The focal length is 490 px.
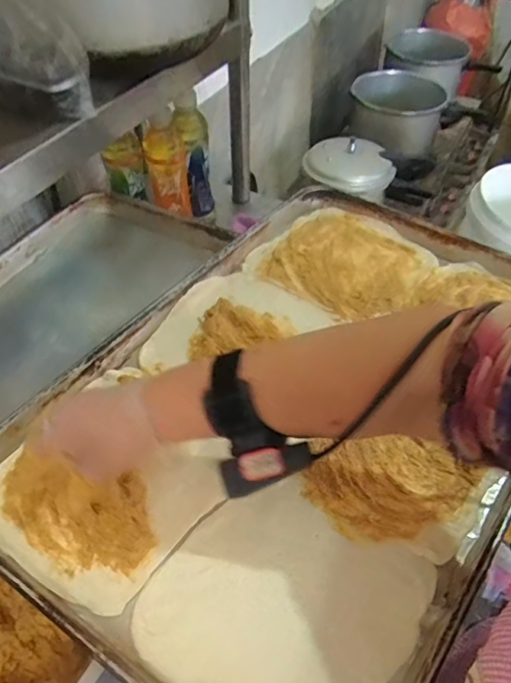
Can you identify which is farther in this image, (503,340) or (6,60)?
(6,60)

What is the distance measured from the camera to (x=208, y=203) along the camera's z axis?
103.9 centimetres

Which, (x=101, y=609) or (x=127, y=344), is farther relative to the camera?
(x=127, y=344)

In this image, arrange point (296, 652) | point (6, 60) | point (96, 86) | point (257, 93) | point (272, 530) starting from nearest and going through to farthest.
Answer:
point (296, 652) < point (272, 530) < point (6, 60) < point (96, 86) < point (257, 93)

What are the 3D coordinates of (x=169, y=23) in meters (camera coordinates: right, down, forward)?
(-0.104, -0.373, 0.708)

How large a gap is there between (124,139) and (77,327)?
1.332 feet

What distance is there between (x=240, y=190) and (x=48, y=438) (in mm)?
825

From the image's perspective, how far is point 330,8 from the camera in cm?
192.3

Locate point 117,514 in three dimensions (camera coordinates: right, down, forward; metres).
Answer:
(-0.114, 0.144, 0.388)

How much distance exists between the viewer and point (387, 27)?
221.0 centimetres

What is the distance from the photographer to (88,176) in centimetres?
111.3

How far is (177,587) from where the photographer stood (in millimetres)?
344

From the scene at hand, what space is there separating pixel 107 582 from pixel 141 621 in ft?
0.14

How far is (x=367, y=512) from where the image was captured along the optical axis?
0.39 m

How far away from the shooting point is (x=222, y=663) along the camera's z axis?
30.9cm

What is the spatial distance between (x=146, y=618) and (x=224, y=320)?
313 millimetres

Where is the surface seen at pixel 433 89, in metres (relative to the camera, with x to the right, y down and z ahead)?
(0.690, -0.927, 2.138)

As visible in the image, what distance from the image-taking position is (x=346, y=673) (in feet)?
0.99

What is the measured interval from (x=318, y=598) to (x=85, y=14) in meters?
0.69

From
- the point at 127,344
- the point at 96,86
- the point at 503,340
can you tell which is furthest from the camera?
the point at 96,86

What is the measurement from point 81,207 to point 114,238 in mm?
81

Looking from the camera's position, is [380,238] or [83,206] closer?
[380,238]

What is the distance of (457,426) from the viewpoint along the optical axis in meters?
0.29
